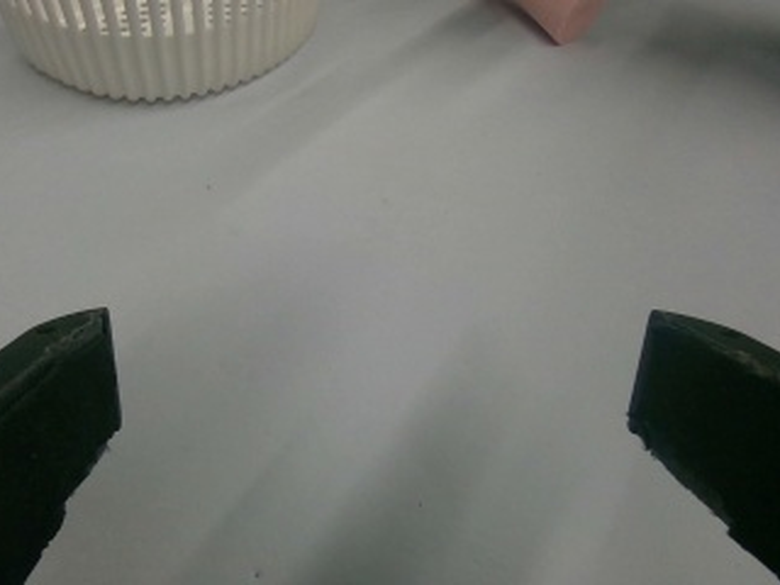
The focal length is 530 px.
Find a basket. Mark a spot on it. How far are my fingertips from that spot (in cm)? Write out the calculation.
Where the fingertips would meet: pixel (371, 327), depth ≈ 11.4 cm
Basket: pixel (157, 42), depth ≈ 20.1 cm
Forward = object depth − fingertip depth = 20.1 − 11.4 = 8.7 cm
Right of the fingertips ≈ -7.4 cm
Down from the fingertips ≈ -10.3 cm
Distance = √(forward² + right² + down²) = √(8.7² + (-7.4)² + (-10.3)²) = 15.4 cm
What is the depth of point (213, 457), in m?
0.143
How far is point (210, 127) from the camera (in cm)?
22.3
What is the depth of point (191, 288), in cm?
17.5
